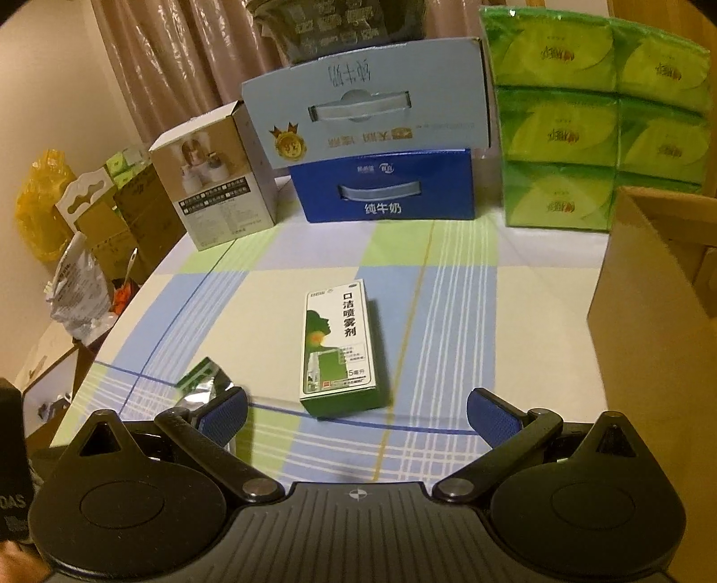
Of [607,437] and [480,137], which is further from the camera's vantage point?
[480,137]

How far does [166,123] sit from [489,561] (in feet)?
6.561

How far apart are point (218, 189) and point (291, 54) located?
0.690ft

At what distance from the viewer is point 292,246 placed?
0.426 metres

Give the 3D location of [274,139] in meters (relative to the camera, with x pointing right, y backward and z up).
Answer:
(-0.101, -0.368, 0.211)

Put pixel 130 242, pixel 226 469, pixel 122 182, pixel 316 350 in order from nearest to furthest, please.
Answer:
pixel 226 469 < pixel 316 350 < pixel 130 242 < pixel 122 182

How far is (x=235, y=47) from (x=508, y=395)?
1563 mm

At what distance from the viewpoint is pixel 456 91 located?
273 mm

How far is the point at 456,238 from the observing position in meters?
0.362

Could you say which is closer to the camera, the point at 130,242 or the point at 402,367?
the point at 402,367

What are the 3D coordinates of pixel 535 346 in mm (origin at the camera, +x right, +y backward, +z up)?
(146, -245, -29)

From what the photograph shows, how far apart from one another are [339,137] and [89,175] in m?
1.400

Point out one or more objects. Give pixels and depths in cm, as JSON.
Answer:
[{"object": "blue box", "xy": [383, 191], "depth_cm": 38.4}]

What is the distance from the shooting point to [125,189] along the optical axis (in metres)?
0.879

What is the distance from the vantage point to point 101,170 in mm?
1091

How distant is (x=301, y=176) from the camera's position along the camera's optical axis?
404 mm

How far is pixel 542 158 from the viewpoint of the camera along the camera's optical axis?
282 mm

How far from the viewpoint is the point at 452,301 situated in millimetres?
301
